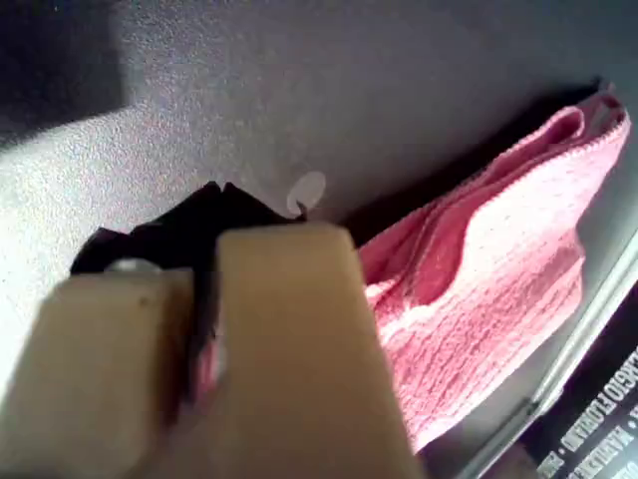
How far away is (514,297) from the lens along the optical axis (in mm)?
235

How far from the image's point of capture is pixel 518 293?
9.35 inches
